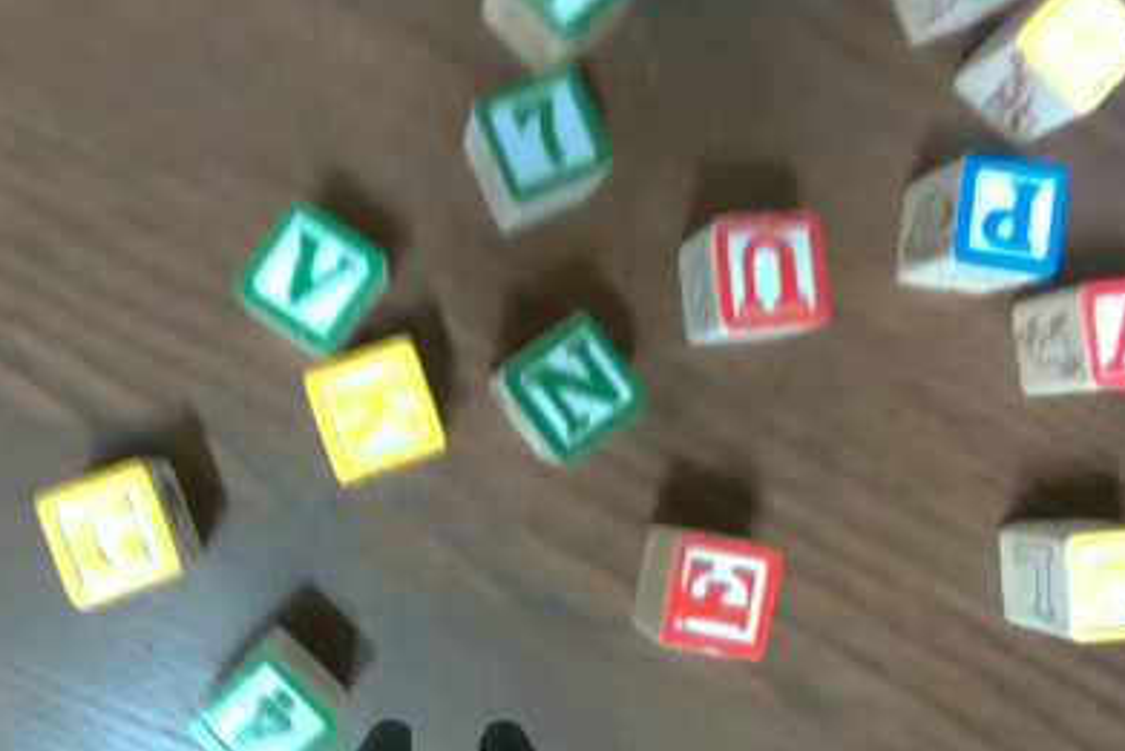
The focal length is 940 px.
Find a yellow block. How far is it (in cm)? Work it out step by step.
Pixel: (366, 387)
Opposite edges: (353, 351), (395, 467)
Apparent size = sqrt((395 - 353)^2 + (467 - 351)^2) = 123 px
Actual size ≈ 3.2 cm
Distance from the camera = focal length * actual size / apparent size = 940 * 3.2 / 123 = 24.5 cm
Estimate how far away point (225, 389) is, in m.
0.273
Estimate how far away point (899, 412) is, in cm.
28.2
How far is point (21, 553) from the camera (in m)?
0.270
